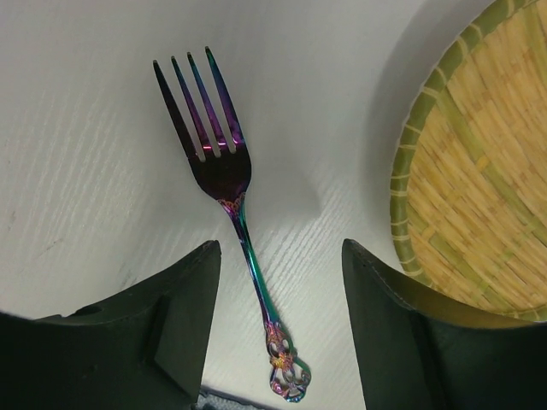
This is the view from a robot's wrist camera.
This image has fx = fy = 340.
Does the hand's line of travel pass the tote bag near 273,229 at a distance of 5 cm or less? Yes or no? No tote bag in view, so I can't say.
Locate a fork and estimate the distance from the camera (centimetres). 225,161, 15.0 cm
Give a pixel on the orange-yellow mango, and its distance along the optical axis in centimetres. I'd need a view that shows the orange-yellow mango, and this one doesn't.
